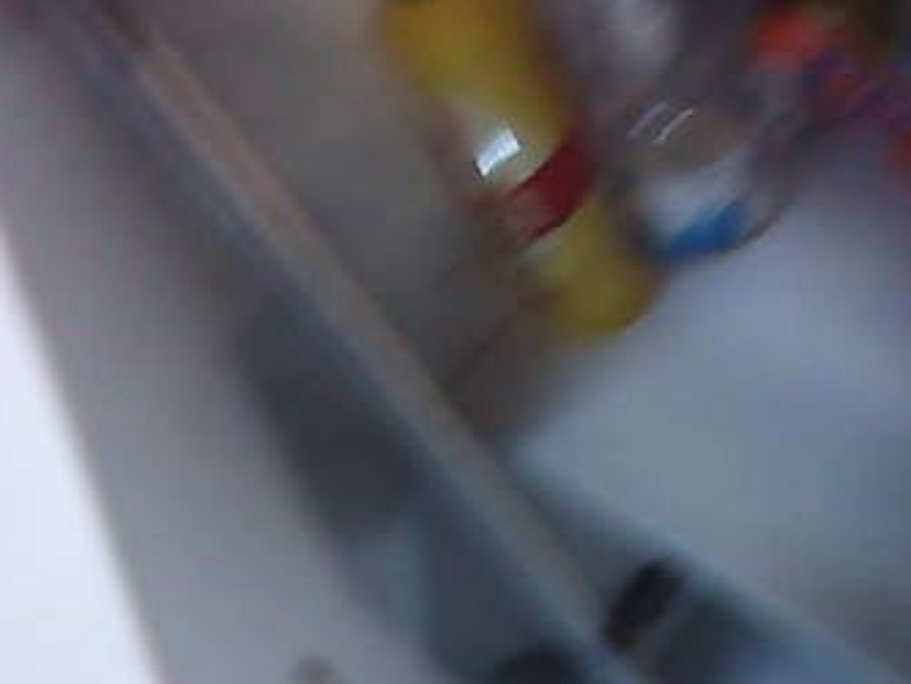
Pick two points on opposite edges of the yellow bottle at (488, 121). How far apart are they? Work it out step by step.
Actual size ~ 5.6 cm
Opposite edges: (442, 144), (565, 83)
Size in pixels = sqrt((565 - 442)**2 + (144 - 83)**2) = 137 px
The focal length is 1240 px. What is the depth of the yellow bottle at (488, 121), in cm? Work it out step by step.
Depth = focal length * actual size / size in pixels = 1240 * 5.6 / 137 = 50.7 cm
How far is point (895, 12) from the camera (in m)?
0.54
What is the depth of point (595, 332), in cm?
62.0
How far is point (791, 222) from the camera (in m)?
0.63
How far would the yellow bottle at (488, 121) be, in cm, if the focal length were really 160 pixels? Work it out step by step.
Depth = focal length * actual size / size in pixels = 160 * 5.6 / 137 = 6.5 cm
